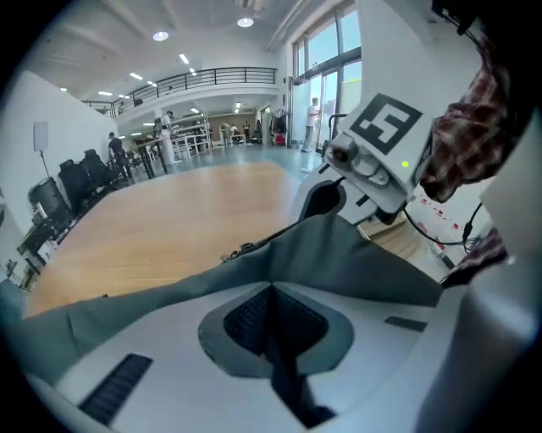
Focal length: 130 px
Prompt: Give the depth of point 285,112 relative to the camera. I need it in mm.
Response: Approx. 4056 mm

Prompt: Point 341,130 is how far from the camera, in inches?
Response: Approx. 4.3 in

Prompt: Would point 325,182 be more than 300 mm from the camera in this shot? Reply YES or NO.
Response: NO

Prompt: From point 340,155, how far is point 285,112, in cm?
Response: Approx. 561.9 cm

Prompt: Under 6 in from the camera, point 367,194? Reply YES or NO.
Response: YES

